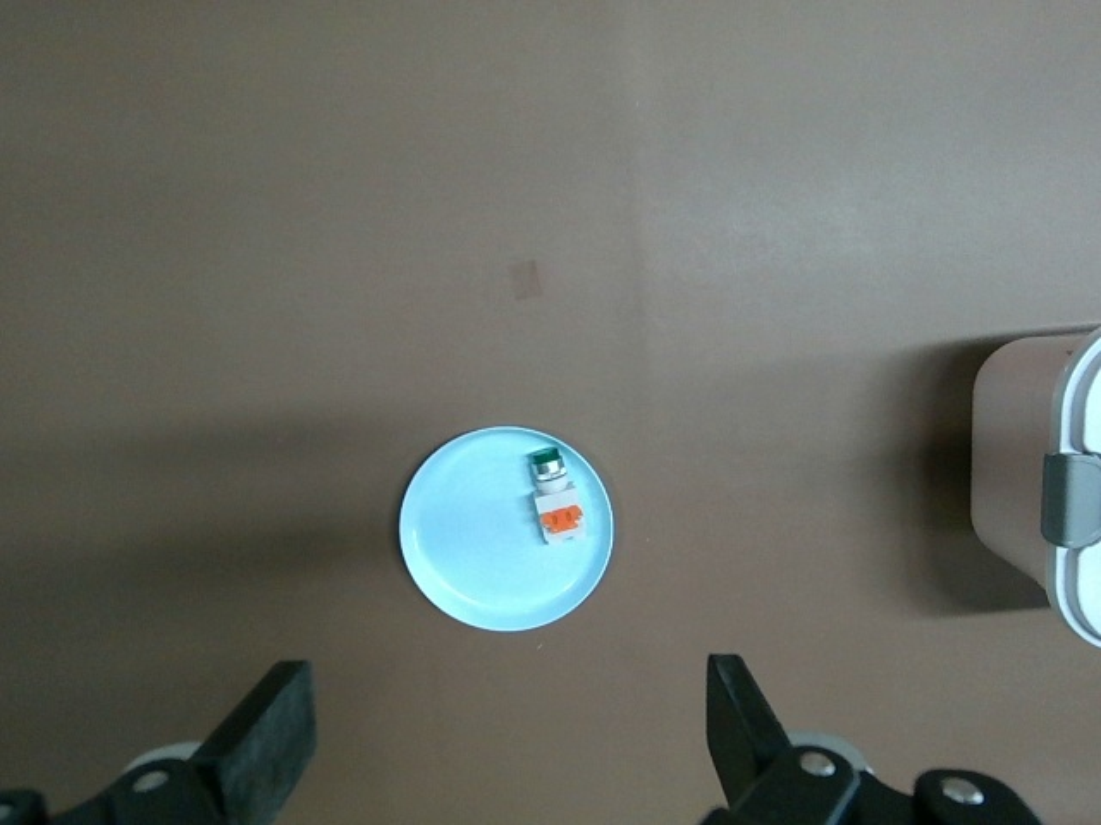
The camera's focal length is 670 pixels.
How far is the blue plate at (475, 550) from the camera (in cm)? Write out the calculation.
True span ~ 18.5 cm
Opposite edges: (399, 528), (613, 528)
Span in pixels = 613 - 399 = 214 px
Depth = focal length * true span / span in pixels = 670 * 18.5 / 214 = 57.9 cm
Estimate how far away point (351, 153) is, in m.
0.538
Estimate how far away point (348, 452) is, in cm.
57.7
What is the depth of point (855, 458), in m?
0.590
